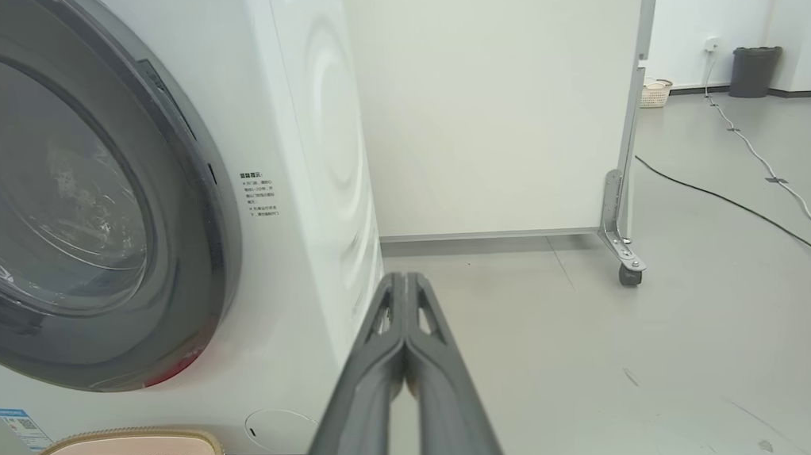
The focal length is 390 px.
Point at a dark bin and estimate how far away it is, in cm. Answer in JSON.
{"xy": [753, 71], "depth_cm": 208.3}
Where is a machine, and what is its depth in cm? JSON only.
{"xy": [294, 162], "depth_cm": 33.7}
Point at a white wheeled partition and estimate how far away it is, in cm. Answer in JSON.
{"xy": [483, 97], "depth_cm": 78.2}
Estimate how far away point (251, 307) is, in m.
0.40
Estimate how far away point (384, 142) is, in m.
0.86
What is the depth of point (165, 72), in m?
0.29
